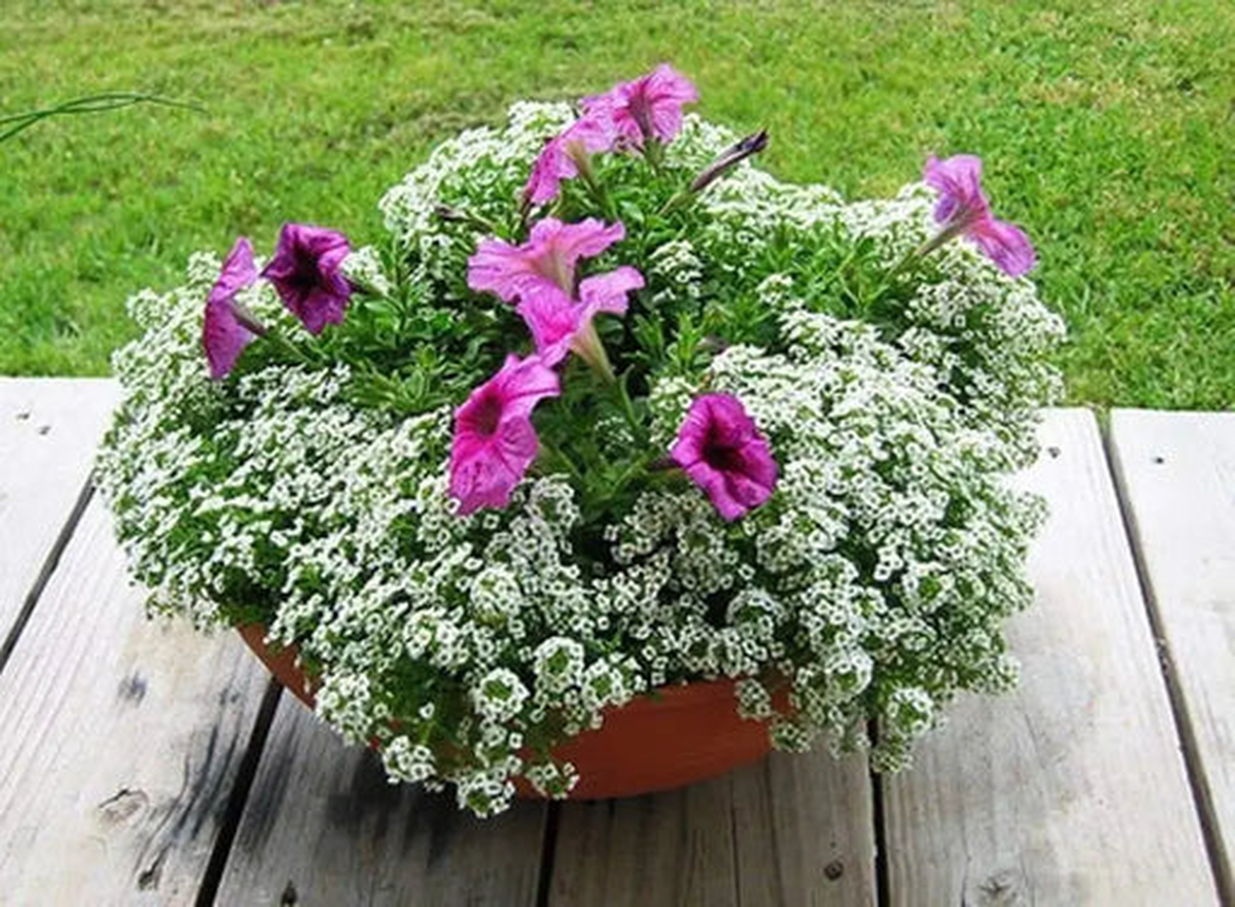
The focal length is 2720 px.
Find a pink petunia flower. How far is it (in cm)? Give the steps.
Position in the image: (539, 259)
Edges: (469, 283), (623, 230)
Span in pixels = sqrt((623 - 469)^2 + (283 - 230)^2) = 163 px
True span: about 7.1 cm
Distance from the camera = focal length * true span / span in pixels = 2720 * 7.1 / 163 = 118.5 cm
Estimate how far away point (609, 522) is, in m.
1.164
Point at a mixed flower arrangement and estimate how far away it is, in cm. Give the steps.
Position in the image: (599, 442)
Edges: (100, 471), (1033, 420)
Span in pixels = sqrt((1033 - 100)^2 + (471 - 420)^2) = 934 px
True span: about 40.5 cm
Distance from the camera = focal length * true span / span in pixels = 2720 * 40.5 / 934 = 117.9 cm
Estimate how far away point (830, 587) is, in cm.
112.7
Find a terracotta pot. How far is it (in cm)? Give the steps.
Position in the image: (623, 736)
Edges: (242, 635), (763, 756)
Span in pixels = sqrt((763 - 242)^2 + (756 - 635)^2) = 535 px
True span: about 23.0 cm
Distance from the camera = focal length * true span / span in pixels = 2720 * 23.0 / 535 = 116.9 cm
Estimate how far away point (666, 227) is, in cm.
128.4
